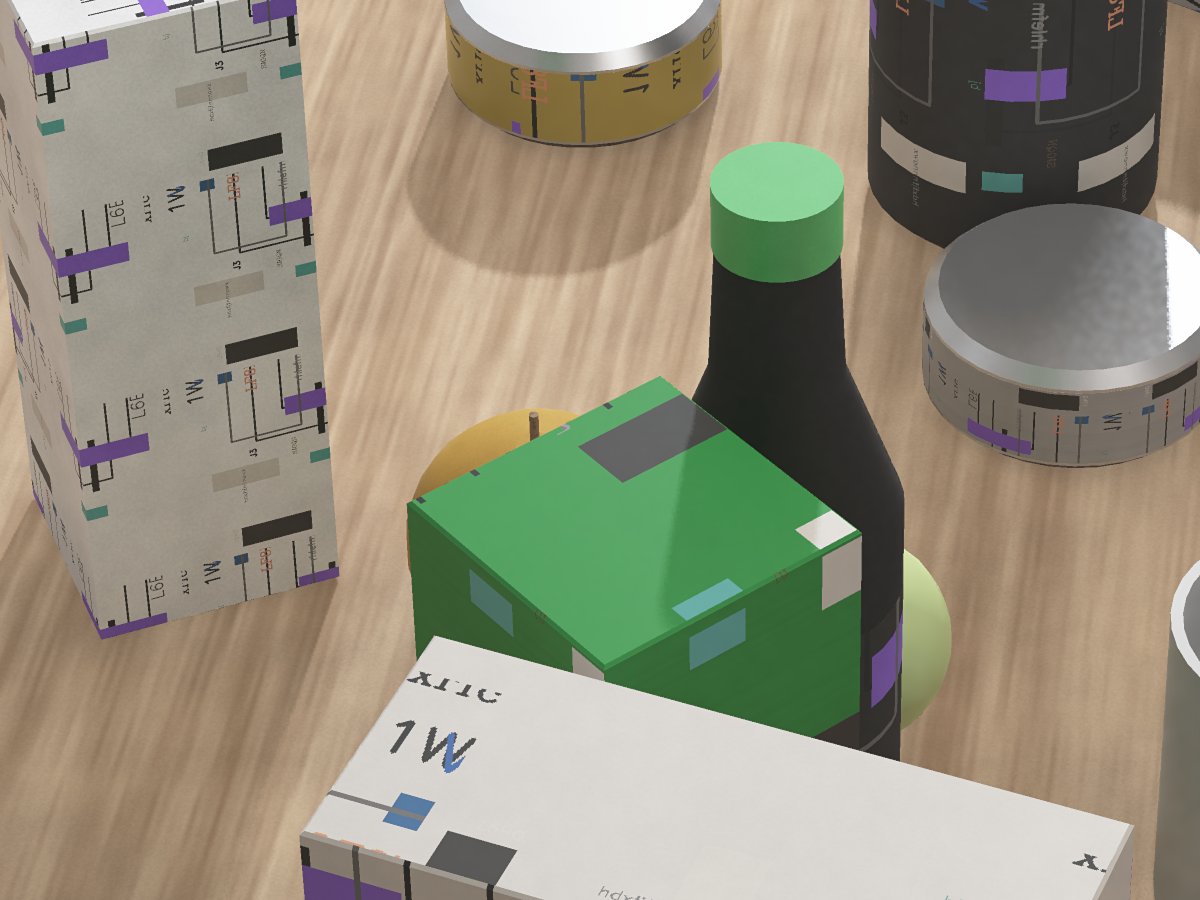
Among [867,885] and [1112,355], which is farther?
[1112,355]

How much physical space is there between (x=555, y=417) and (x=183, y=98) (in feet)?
0.46

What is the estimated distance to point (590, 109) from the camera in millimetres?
1503

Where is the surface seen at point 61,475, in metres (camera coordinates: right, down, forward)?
(-0.145, 0.007, 1.341)

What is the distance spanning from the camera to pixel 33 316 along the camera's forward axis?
1.32 m

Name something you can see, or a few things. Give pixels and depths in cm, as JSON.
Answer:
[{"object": "can", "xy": [1066, 335], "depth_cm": 138.4}]

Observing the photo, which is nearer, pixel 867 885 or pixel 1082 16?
pixel 867 885

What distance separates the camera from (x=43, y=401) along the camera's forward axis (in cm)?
133.9

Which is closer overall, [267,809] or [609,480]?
[609,480]

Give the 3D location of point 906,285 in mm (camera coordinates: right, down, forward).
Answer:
(90, -48, 1460)

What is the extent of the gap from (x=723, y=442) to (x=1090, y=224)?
350 mm

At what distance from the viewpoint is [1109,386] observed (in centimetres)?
137.1

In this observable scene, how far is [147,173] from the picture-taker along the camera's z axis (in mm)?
1259

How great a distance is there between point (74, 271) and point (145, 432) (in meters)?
0.06

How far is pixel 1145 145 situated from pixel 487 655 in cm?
49.1

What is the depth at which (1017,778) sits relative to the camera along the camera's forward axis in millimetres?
1297

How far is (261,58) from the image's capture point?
4.102 ft

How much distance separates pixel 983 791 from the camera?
0.99 metres
